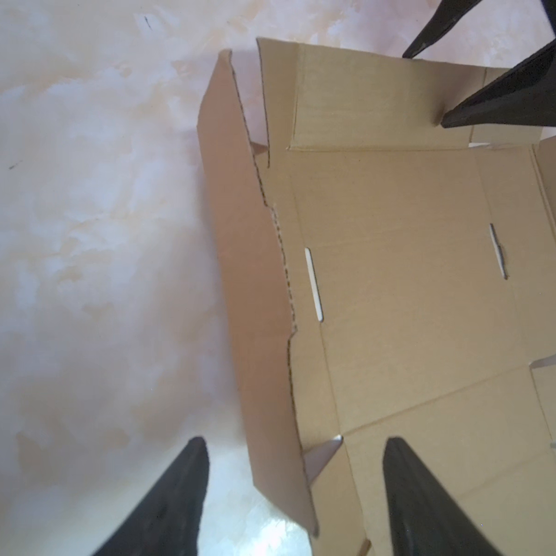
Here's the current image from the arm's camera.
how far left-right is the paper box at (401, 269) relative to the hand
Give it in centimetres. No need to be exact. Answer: 7 right
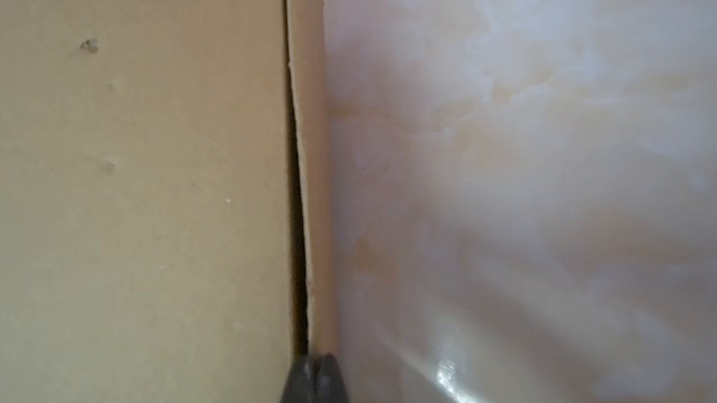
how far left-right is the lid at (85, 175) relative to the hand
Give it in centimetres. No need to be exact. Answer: 7 left
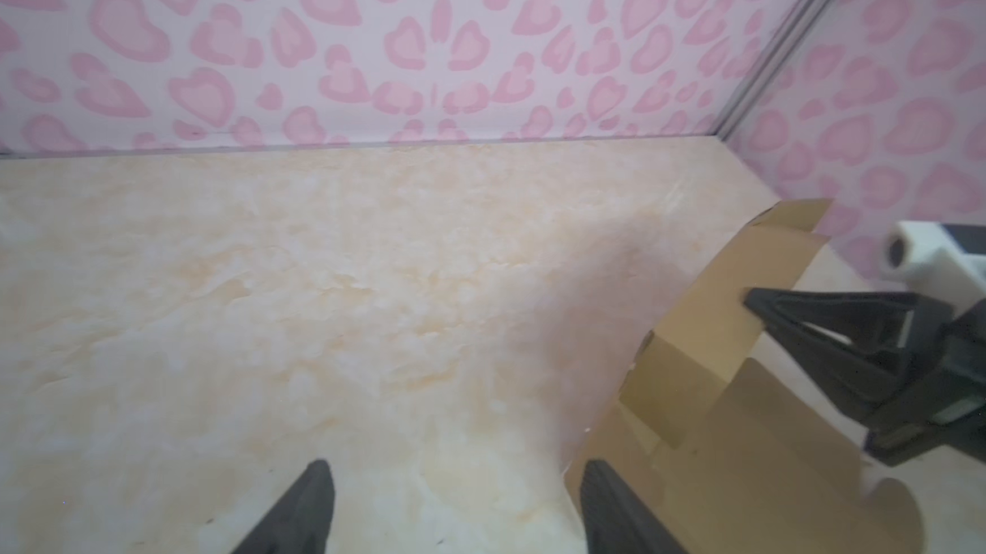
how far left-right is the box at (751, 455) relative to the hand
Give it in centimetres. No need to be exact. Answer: 29 right
